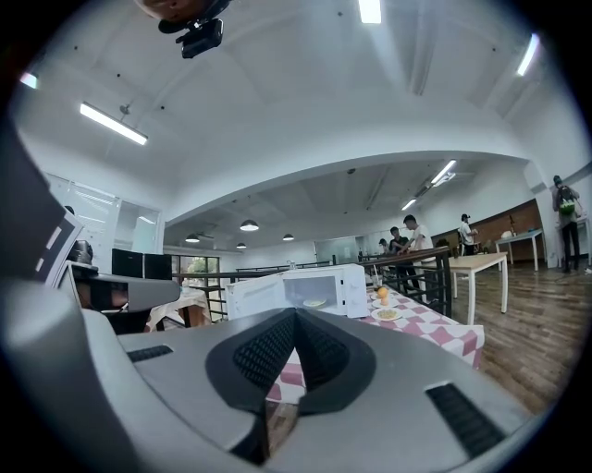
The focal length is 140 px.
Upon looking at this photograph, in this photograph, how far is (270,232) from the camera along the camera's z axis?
204.79 inches

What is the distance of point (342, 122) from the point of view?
1.46 meters

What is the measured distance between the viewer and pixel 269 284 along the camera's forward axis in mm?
622

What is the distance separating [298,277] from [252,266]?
5031mm

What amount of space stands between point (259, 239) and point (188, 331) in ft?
17.77

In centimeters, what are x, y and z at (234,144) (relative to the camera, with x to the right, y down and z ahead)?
(-98.7, -153.1, 195.8)

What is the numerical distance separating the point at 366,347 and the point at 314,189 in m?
3.62

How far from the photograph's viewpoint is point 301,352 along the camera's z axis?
92mm

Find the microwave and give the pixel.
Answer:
(318,288)

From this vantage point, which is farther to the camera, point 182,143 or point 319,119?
point 182,143

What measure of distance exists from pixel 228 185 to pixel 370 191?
345.6 centimetres

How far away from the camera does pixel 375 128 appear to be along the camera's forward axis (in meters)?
1.34

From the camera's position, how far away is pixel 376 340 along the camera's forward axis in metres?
0.05

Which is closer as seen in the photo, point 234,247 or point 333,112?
point 333,112

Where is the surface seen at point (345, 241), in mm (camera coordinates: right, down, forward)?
(1737, 154, 4579)

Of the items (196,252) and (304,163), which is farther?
(196,252)

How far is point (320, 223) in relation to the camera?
15.522 ft

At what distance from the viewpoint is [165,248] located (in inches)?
161.96
